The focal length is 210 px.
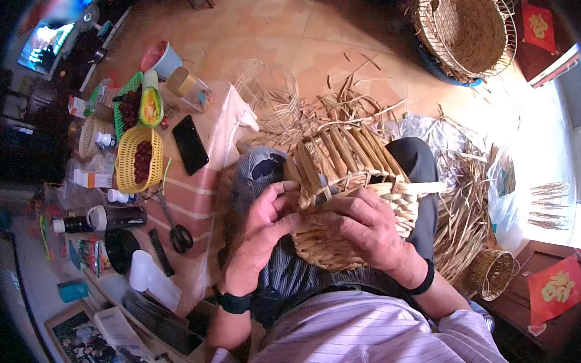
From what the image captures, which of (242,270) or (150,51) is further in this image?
(150,51)

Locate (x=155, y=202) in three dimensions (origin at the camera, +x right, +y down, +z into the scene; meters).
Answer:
(-0.395, 0.063, 0.507)

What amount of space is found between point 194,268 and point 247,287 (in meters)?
0.338

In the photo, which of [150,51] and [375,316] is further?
[150,51]

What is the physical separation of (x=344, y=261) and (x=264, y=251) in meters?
0.177

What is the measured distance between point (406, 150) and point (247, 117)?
1.467 feet

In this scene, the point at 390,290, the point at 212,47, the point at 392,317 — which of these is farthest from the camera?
the point at 212,47

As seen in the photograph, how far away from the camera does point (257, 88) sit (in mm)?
1015

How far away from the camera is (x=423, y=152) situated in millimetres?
376

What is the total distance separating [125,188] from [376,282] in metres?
0.716

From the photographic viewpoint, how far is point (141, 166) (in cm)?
51.4

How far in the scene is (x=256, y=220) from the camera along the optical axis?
293 millimetres

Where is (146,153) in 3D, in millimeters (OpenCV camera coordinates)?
(-445, -84, 515)

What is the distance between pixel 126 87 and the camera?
52.2 centimetres

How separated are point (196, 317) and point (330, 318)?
51.9 cm

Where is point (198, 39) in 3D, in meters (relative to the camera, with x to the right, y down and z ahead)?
(-0.604, -0.926, 1.007)

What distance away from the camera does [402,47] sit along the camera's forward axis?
2.573ft

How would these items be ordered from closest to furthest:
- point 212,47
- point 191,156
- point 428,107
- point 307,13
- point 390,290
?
1. point 390,290
2. point 191,156
3. point 428,107
4. point 307,13
5. point 212,47

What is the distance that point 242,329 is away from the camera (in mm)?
272

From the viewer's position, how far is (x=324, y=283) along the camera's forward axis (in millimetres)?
366

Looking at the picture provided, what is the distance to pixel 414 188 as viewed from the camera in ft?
0.974

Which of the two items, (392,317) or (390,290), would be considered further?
(390,290)

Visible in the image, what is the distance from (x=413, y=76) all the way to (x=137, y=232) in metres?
1.343
